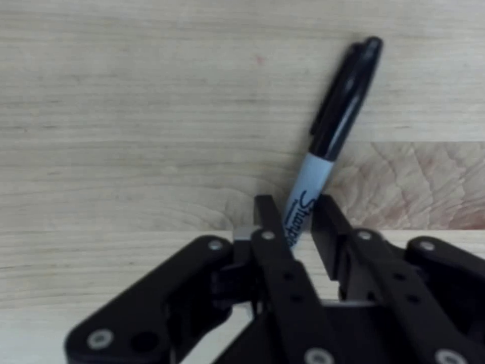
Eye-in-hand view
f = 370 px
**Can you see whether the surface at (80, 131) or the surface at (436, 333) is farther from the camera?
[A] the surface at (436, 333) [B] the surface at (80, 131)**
B

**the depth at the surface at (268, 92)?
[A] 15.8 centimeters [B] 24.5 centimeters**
A

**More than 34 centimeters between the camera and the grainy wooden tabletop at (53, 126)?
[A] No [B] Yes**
A

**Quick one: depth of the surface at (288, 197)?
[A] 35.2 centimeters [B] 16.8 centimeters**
B

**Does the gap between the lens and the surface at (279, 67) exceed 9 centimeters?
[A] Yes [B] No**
A

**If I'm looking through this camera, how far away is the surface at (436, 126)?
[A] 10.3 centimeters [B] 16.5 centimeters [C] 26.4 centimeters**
B

